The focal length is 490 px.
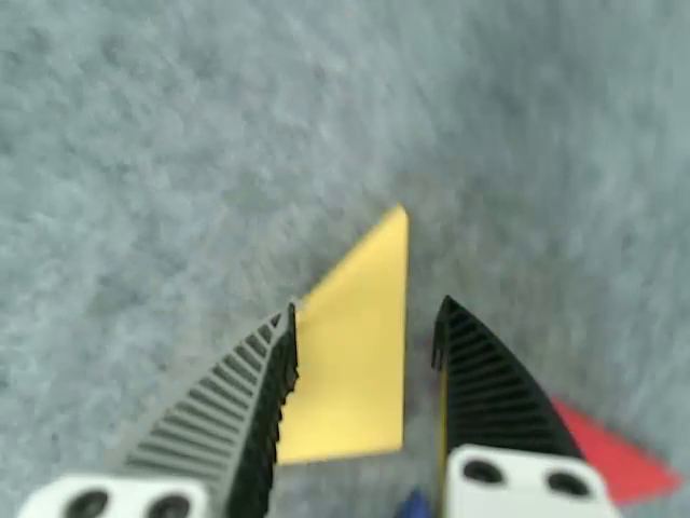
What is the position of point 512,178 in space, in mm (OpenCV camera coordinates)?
(50, -24, 144)

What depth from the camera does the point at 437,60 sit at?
0.135 metres

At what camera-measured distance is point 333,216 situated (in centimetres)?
13.5

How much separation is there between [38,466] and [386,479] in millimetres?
98

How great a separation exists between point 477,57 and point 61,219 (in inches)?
4.67

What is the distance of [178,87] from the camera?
124 mm

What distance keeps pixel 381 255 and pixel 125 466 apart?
0.082 meters

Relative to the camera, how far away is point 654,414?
16.5 centimetres

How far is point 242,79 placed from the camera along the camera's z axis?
12.7 cm

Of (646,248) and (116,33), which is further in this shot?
(646,248)

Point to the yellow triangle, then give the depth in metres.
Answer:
[356, 368], 0.140 metres

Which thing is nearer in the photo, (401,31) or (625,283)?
(401,31)

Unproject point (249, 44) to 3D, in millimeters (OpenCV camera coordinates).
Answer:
(-24, -55, 126)

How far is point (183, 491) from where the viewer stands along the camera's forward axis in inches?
2.75

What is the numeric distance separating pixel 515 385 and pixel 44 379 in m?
0.116

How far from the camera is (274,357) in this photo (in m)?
0.106

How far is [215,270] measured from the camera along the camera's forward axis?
13.1 cm
